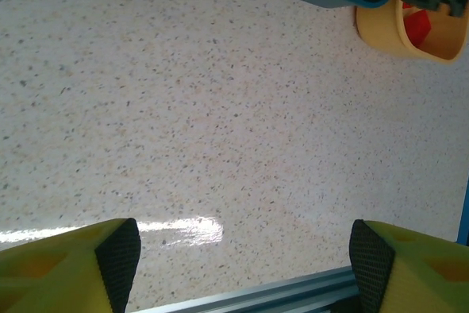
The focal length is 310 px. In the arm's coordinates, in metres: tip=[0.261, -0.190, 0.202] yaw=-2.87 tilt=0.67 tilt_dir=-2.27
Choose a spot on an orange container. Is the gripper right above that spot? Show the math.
Orange container: at (380, 25)
Spot straight below the gripper: (117, 141)
Gap right in the picture ≈ 0.268 m
Gap up in the picture ≈ 0.112 m
Picture right, in the arm's axes = (cos(yaw), sin(yaw)) = (cos(-2.87), sin(-2.87)) = (-0.963, -0.268)
Picture up, in the arm's axes = (-sin(yaw), cos(yaw)) = (0.268, -0.963)
Move = gap right × picture right + gap up × picture up = 0.268 × (-0.963, -0.268) + 0.112 × (0.268, -0.963) = (-0.228, -0.180) m
Goal = tip + move = (0.261, -0.190) + (-0.228, -0.180) = (0.033, -0.370) m
Distance to move = √((-0.228)² + (-0.180)²) = 0.290 m
Lined up (within 0.02 m)? 0.290 ≥ 0.02, so no
